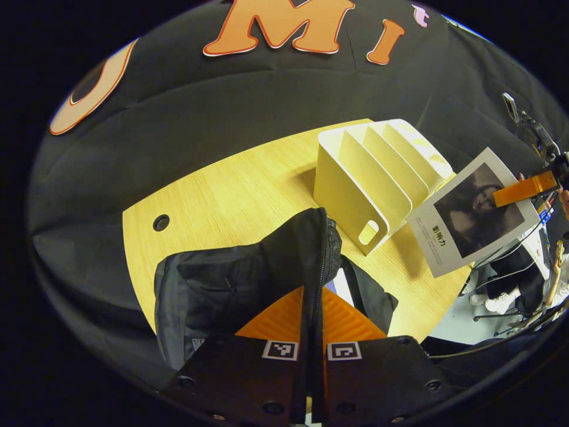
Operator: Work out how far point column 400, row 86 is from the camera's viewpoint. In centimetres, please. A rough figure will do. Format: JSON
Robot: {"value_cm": 54}
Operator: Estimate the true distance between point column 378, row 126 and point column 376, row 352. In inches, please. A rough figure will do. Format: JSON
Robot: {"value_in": 21}
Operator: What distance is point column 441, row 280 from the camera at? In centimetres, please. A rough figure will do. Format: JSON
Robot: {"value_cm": 32}
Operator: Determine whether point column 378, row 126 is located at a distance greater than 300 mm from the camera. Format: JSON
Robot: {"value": true}
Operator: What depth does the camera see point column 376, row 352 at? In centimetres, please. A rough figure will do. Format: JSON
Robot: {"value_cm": 5}
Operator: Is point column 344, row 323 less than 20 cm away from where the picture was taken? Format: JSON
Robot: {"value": true}
